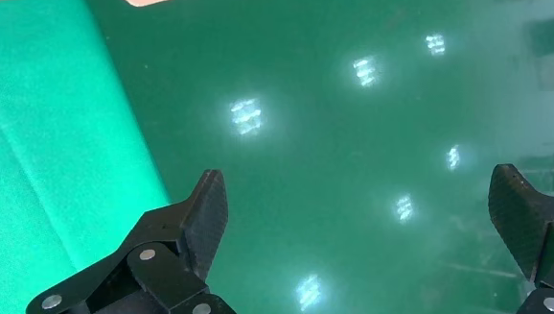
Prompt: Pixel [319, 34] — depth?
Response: Looks like 60 centimeters.

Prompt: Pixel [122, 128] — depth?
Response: Looks like 44 centimeters.

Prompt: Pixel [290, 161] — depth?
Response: Looks like 58 centimeters.

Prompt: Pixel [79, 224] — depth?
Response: Looks like 41 centimeters.

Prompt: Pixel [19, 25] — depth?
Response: Looks like 39 centimeters.

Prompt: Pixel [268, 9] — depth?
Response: Looks like 55 centimeters.

